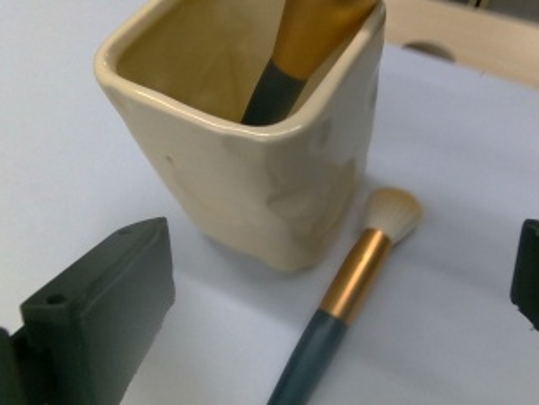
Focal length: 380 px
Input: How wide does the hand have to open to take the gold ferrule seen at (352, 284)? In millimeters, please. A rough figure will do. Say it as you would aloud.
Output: Sixteen millimetres.
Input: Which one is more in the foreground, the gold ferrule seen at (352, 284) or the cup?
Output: The cup.
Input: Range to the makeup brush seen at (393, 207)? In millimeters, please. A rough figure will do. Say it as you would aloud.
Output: One hundred eighty-five millimetres.
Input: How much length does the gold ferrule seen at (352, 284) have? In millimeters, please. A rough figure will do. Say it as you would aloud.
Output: Forty-five millimetres.
